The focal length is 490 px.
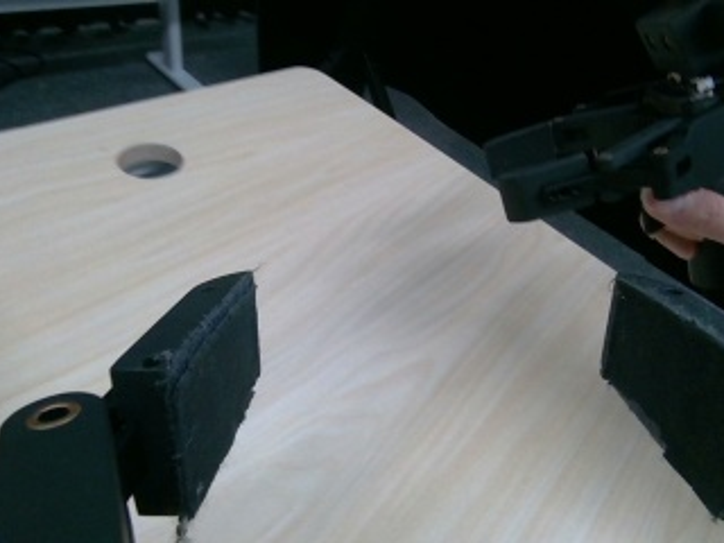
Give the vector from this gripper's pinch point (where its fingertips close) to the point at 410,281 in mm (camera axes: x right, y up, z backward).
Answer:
(22, 0, -262)

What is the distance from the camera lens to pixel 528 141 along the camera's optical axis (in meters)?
0.285

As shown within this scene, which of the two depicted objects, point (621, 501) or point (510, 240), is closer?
point (621, 501)

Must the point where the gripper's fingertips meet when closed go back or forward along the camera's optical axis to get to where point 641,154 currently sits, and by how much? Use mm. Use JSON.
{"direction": "forward", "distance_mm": 91}

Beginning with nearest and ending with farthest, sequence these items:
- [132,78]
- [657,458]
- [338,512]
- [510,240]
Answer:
[338,512] → [657,458] → [510,240] → [132,78]

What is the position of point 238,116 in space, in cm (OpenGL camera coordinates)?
(-11.9, 15.1, -48.6)

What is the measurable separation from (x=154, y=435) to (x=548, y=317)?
355mm

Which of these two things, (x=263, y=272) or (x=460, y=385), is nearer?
(x=460, y=385)

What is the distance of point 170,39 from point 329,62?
0.571m

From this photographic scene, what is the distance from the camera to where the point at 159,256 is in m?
0.345

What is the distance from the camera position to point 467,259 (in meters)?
0.405

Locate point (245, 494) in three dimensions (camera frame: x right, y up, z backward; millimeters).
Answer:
(-58, -112, -250)

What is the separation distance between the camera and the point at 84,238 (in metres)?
0.344

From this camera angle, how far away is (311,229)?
393mm

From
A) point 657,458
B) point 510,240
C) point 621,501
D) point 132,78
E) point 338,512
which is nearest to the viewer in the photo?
point 338,512

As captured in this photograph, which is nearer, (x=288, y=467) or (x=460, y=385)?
(x=288, y=467)

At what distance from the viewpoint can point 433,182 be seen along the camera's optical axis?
0.474 meters

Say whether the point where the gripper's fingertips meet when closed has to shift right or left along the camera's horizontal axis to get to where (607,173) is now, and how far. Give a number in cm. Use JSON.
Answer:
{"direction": "right", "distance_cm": 9.1}

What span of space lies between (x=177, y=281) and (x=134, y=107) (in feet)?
0.727

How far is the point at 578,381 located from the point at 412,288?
0.442 feet

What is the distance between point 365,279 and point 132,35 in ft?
6.751

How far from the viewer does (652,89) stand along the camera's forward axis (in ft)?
0.787

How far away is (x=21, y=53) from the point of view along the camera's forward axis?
1733mm

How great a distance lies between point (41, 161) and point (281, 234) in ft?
0.630

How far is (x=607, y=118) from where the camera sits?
26.1cm

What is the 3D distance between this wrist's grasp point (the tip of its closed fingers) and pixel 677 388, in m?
0.052

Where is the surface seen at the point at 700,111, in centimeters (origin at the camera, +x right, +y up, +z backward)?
(14.5, 6.8, -20.0)
